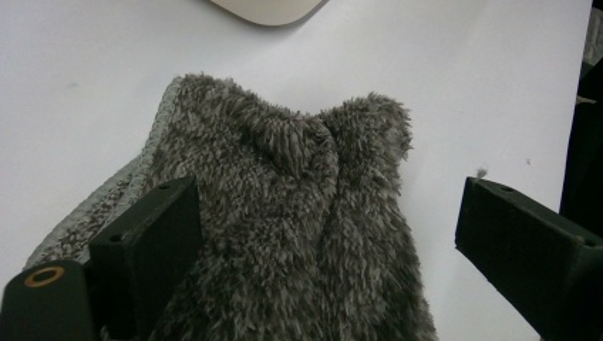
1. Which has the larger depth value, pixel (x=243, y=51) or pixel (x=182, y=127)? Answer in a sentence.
Between pixel (x=243, y=51) and pixel (x=182, y=127), the greater distance from the camera belongs to pixel (x=243, y=51).
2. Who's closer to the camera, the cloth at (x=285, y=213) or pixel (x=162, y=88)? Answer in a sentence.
Between the cloth at (x=285, y=213) and pixel (x=162, y=88), the one more in the foreground is the cloth at (x=285, y=213).
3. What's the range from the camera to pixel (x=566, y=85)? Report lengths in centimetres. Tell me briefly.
Pixel (x=566, y=85) is at a depth of 20.8 centimeters.
